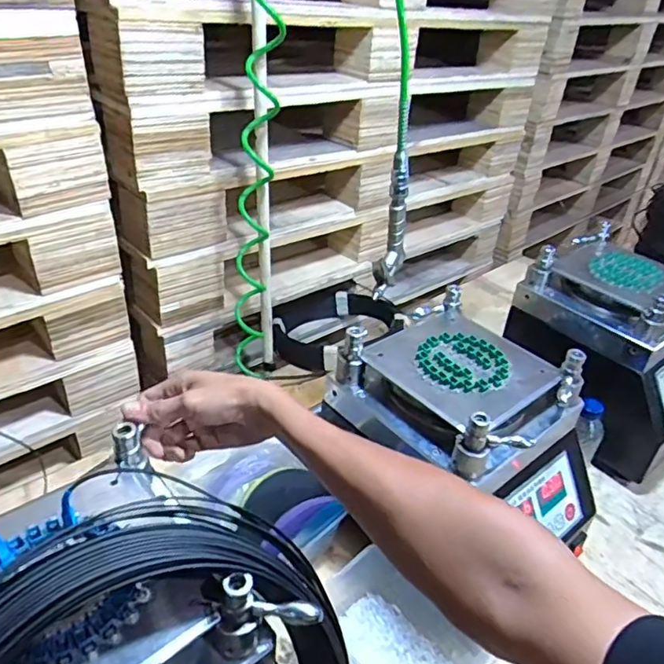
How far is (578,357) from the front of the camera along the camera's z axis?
612 mm

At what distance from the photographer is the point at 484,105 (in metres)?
1.32

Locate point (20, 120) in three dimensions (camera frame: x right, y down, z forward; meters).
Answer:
(-0.383, -0.260, 0.687)

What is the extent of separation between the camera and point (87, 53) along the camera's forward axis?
0.79 metres

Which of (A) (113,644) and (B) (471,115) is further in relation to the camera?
(B) (471,115)

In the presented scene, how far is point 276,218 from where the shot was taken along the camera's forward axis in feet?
3.46

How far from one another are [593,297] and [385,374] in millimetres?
418

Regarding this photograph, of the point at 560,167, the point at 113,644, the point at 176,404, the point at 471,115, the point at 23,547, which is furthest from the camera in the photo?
the point at 560,167

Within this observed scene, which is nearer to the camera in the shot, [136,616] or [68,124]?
[136,616]

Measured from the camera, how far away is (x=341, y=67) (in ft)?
3.47

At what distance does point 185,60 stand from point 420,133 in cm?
71.0

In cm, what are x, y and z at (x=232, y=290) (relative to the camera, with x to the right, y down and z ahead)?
(-19.0, -8.0, 106.3)

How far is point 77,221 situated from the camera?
0.79 meters

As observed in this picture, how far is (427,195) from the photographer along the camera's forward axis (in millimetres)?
1276

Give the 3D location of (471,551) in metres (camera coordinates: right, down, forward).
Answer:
(0.085, 0.133, 0.339)

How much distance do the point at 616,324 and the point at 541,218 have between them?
1120 mm

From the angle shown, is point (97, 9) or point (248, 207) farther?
point (248, 207)

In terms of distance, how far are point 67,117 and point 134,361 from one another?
408 millimetres

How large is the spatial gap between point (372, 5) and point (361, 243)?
437mm

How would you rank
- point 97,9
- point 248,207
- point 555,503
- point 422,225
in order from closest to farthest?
point 555,503
point 97,9
point 248,207
point 422,225

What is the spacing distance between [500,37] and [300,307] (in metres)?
0.76

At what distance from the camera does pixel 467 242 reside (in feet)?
5.00

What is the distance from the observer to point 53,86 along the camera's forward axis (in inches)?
27.31
